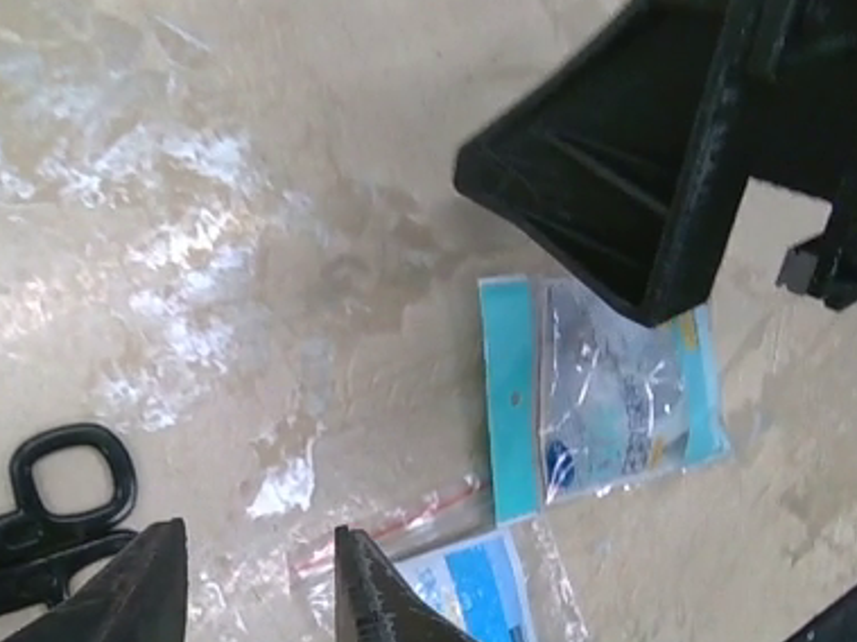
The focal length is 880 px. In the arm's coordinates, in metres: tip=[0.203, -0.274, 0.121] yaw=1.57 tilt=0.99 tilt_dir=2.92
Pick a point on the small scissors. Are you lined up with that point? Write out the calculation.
Small scissors: pixel (28, 552)
Going straight down, the gripper lands at: (148, 529)
Error right in the image ≈ -0.032 m
Error up in the image ≈ -0.006 m
Image right, in the arm's axes = (cos(yaw), sin(yaw)) = (cos(1.57), sin(1.57)) = (0.001, 1.000)
Image up, in the arm's axes = (-sin(yaw), cos(yaw)) = (-1.000, 0.001)
Move = error right × image right + error up × image up = -0.032 × (0.001, 1.000) + (-0.006) × (-1.000, 0.001) = (0.006, -0.032) m
Target = tip + move = (0.203, -0.274) + (0.006, -0.032) = (0.209, -0.306) m
Length of the move = √(0.006² + (-0.032)²) = 0.033 m
Lined up (within 0.02 m)? 0.033 ≥ 0.02, so no
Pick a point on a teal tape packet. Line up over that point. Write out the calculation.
Teal tape packet: pixel (604, 405)
Going straight down, the gripper lands at: (148, 529)
Error right in the image ≈ 0.151 m
Error up in the image ≈ 0.040 m
Image right, in the arm's axes = (cos(yaw), sin(yaw)) = (cos(1.57), sin(1.57)) = (0.001, 1.000)
Image up, in the arm's axes = (-sin(yaw), cos(yaw)) = (-1.000, 0.001)
Move = error right × image right + error up × image up = 0.151 × (0.001, 1.000) + 0.040 × (-1.000, 0.001) = (-0.040, 0.151) m
Target = tip + move = (0.203, -0.274) + (-0.040, 0.151) = (0.163, -0.123) m
Length of the move = √((-0.040)² + 0.151²) = 0.156 m
Lined up to begin with (within 0.02 m)? 0.156 ≥ 0.02, so no
